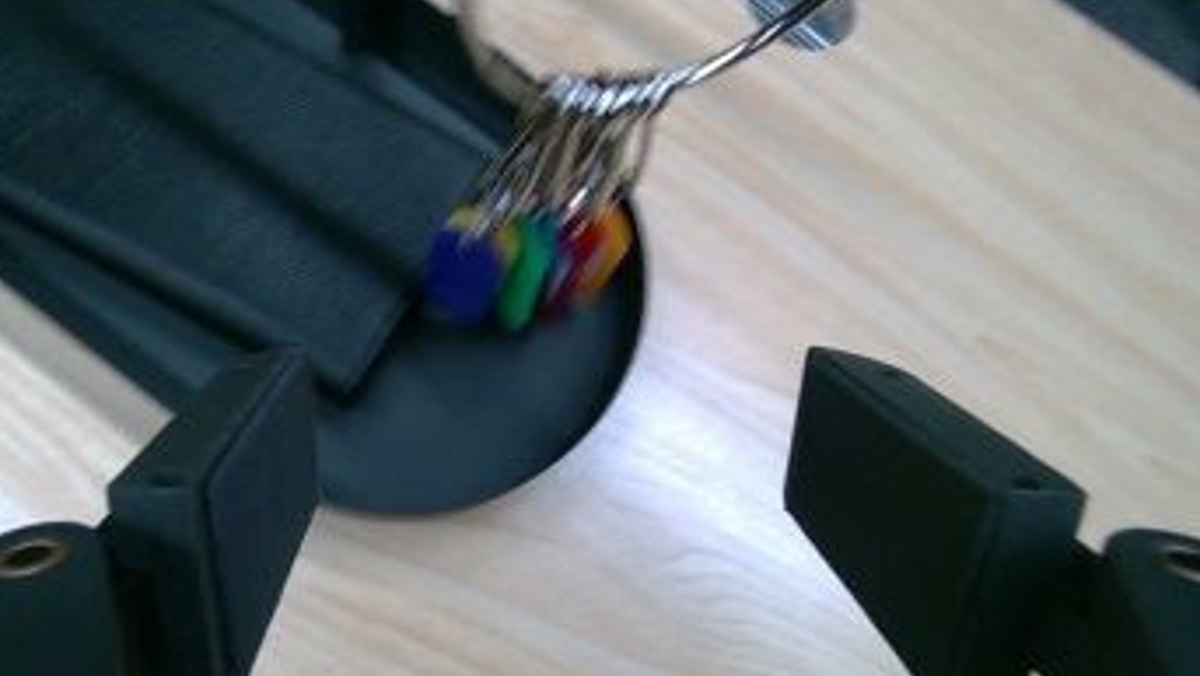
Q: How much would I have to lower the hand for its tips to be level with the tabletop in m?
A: 0.135
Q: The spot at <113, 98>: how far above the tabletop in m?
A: 0.016
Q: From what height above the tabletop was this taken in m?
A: 0.242
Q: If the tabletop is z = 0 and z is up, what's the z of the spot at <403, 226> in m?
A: 0.017
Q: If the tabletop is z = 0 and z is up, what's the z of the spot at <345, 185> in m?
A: 0.016
